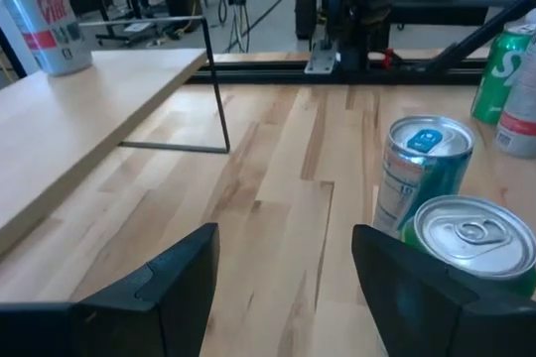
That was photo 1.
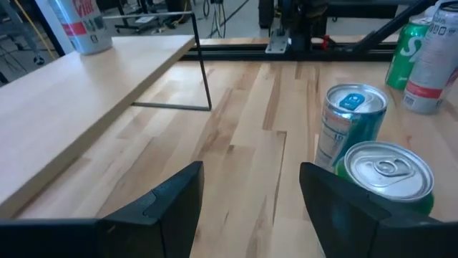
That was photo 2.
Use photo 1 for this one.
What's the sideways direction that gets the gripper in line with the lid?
right
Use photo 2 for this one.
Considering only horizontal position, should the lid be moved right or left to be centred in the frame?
left
